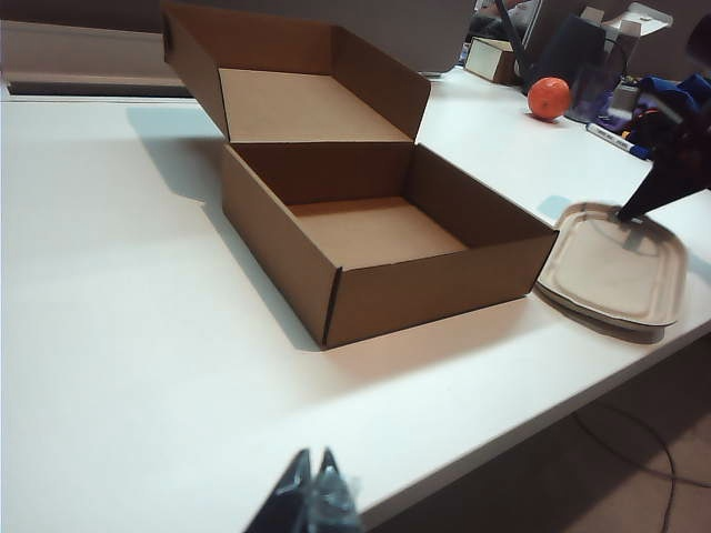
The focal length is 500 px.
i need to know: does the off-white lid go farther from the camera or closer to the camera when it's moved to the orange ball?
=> Farther.
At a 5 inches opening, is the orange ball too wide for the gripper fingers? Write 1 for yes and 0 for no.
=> 0
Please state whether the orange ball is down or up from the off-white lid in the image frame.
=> Up.
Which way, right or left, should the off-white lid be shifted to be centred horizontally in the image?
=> Left.
